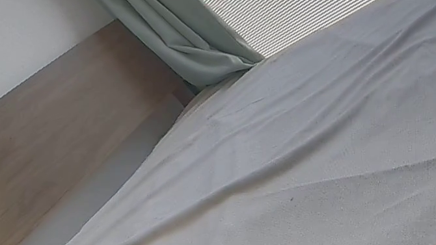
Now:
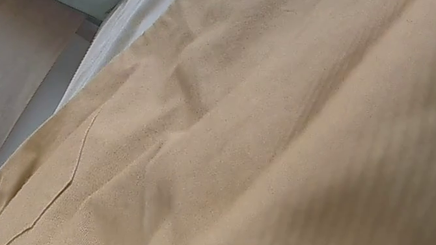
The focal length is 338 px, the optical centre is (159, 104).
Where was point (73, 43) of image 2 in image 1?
[166, 104]
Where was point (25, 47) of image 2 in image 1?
[122, 98]
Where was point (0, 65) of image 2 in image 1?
[95, 110]
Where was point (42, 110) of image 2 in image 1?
[119, 164]
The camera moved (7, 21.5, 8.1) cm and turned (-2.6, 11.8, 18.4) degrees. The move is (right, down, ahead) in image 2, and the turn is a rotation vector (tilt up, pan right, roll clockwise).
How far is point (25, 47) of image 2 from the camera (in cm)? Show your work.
In image 1: (122, 98)
Lens distortion: too large to triangulate
Estimated depth ≈ 115.6 cm
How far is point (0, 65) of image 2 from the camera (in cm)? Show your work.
In image 1: (95, 110)
Lens distortion: too large to triangulate
Estimated depth ≈ 107.3 cm
